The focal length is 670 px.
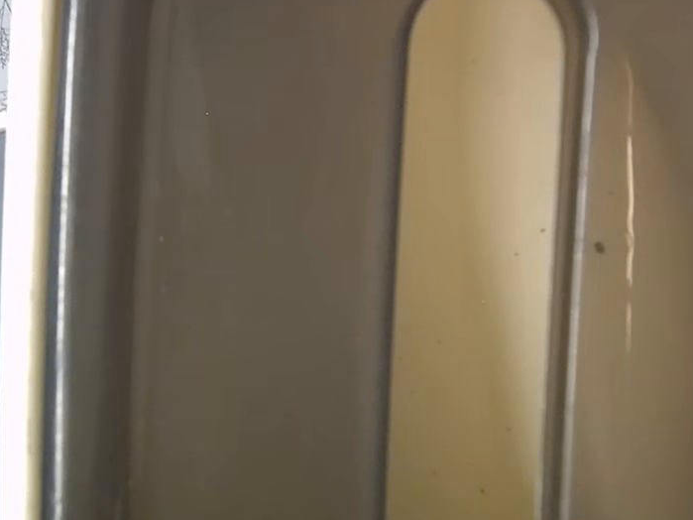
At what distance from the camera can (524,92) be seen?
9.7 centimetres

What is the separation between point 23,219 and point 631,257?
0.258ft

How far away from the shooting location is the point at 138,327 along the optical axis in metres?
0.078

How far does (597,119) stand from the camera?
0.098 meters

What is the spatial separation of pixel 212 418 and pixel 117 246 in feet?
0.077

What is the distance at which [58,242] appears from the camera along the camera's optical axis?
0.070 metres

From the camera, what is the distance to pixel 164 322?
79mm

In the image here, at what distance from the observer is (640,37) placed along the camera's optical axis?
0.096 metres

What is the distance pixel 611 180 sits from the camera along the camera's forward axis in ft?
0.325

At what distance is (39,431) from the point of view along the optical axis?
0.229ft

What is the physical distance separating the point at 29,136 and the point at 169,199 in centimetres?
1.8

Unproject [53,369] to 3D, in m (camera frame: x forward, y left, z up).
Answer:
(0.070, 0.033, -0.012)

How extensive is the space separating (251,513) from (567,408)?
0.047 m

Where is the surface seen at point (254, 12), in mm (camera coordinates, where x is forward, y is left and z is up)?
(82, 12, 28)

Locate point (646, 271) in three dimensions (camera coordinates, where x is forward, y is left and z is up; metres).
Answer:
(0.100, -0.038, -0.002)

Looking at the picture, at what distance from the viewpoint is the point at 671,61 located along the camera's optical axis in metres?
0.097

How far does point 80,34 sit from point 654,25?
71 millimetres
